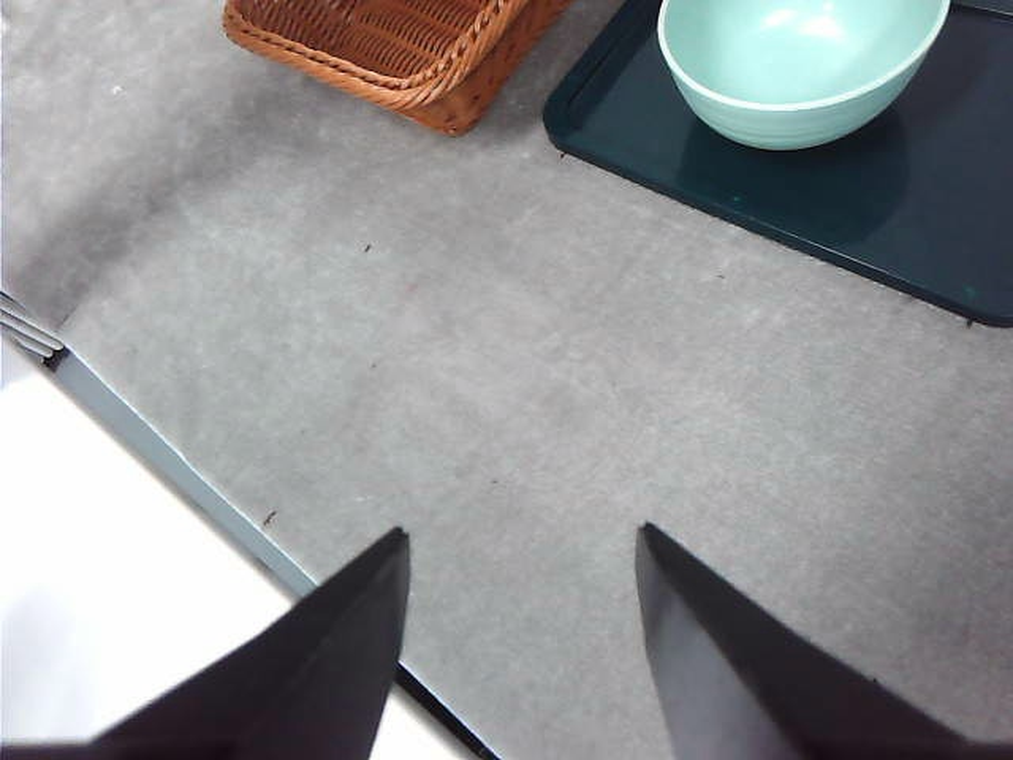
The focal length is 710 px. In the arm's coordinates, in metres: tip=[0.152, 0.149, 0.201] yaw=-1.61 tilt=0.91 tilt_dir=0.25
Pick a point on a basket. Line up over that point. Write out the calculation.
Basket: pixel (437, 67)
Spot straight below the gripper: (675, 665)
Offset right in the image ~ -0.082 m
Offset up in the image ~ 0.274 m
Image right, in the arm's axes = (cos(yaw), sin(yaw)) = (cos(-1.61), sin(-1.61)) = (-0.039, -0.999)
Image up, in the arm's axes = (-sin(yaw), cos(yaw)) = (0.999, -0.039)
Move = offset right * image right + offset up * image up = -0.082 * (-0.039, -0.999) + 0.274 * (0.999, -0.039) = (0.277, 0.071) m
Goal = tip + move = (0.152, 0.149) + (0.277, 0.071) = (0.429, 0.220) m
Length of the move = sqrt(0.277**2 + 0.071**2) = 0.286 m
Lined up before the move (within 0.02 m)? 0.286 >= 0.02, so no
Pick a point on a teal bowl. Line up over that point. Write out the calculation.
Teal bowl: pixel (785, 75)
Spot straight below the gripper: (675, 665)
Offset right in the image ~ 0.083 m
Offset up in the image ~ 0.276 m
Image right, in the arm's axes = (cos(yaw), sin(yaw)) = (cos(-1.61), sin(-1.61)) = (-0.039, -0.999)
Image up, in the arm's axes = (-sin(yaw), cos(yaw)) = (0.999, -0.039)
Move = offset right * image right + offset up * image up = 0.083 * (-0.039, -0.999) + 0.276 * (0.999, -0.039) = (0.272, -0.094) m
Goal = tip + move = (0.152, 0.149) + (0.272, -0.094) = (0.424, 0.055) m
Length of the move = sqrt(0.272**2 + (-0.094)**2) = 0.288 m
Lined up before the move (within 0.02 m)? 0.288 >= 0.02, so no
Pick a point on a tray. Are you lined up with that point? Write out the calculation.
Tray: pixel (902, 201)
Spot straight below the gripper: (675, 665)
Offset right in the image ~ 0.121 m
Offset up in the image ~ 0.192 m
Image right, in the arm's axes = (cos(yaw), sin(yaw)) = (cos(-1.61), sin(-1.61)) = (-0.039, -0.999)
Image up, in the arm's axes = (-sin(yaw), cos(yaw)) = (0.999, -0.039)
Move = offset right * image right + offset up * image up = 0.121 * (-0.039, -0.999) + 0.192 * (0.999, -0.039) = (0.187, -0.128) m
Goal = tip + move = (0.152, 0.149) + (0.187, -0.128) = (0.339, 0.021) m
Length of the move = sqrt(0.187**2 + (-0.128)**2) = 0.227 m
Lined up (within 0.02 m)? 0.227 >= 0.02, so no
